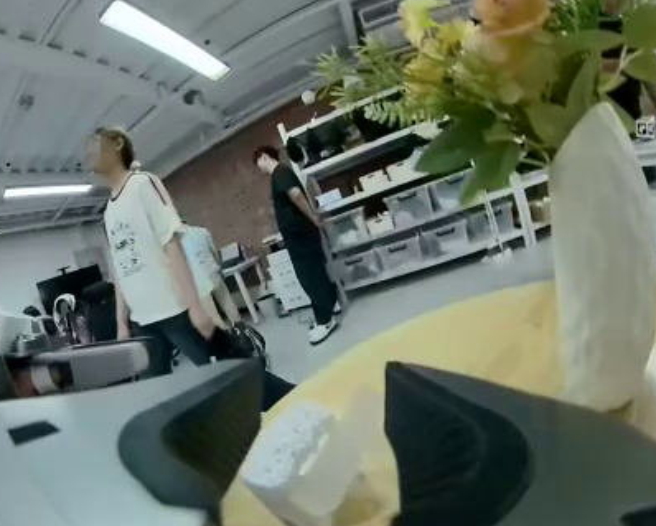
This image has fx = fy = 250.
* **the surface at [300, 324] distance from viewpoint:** 2.52 m.
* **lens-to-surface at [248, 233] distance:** 3.46 m.
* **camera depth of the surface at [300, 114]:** 2.85 m.
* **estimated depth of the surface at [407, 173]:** 2.20 m.
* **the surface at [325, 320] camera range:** 2.09 m.
